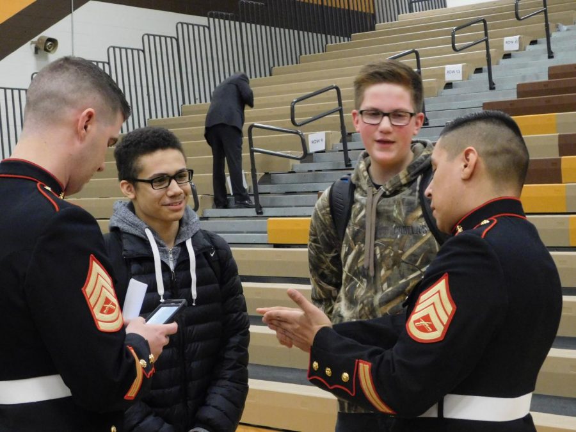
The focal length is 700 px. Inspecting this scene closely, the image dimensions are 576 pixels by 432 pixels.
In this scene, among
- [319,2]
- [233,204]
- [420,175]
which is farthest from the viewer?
[319,2]

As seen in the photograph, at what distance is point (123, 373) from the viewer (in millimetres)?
1440

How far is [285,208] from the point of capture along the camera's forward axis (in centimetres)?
605

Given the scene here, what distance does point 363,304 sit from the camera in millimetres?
1873

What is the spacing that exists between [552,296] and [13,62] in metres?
8.78

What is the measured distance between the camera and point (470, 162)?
1489 millimetres

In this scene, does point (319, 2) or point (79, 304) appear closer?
point (79, 304)

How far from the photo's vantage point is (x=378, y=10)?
14.3m

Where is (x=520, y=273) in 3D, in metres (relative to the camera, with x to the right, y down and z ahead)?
(0.46, 0.11, 1.38)

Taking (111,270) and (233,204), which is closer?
(111,270)

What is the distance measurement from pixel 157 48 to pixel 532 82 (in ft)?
19.5

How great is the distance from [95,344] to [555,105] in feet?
18.1

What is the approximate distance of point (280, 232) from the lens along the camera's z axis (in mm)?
5617

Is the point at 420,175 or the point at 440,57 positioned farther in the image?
the point at 440,57

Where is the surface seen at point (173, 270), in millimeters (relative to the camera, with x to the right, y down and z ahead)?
(-361, 172, 2201)

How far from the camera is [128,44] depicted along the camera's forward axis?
33.2 ft

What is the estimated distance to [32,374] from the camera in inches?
56.2

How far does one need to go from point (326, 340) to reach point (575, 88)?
18.3 feet

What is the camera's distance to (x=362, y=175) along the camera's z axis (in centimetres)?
200

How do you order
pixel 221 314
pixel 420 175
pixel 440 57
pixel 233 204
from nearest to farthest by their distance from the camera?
pixel 420 175 < pixel 221 314 < pixel 233 204 < pixel 440 57

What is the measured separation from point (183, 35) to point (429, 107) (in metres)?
4.68

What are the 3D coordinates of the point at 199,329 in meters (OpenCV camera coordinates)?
(-0.28, 0.36, 2.20)

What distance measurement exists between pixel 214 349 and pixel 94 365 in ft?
2.89
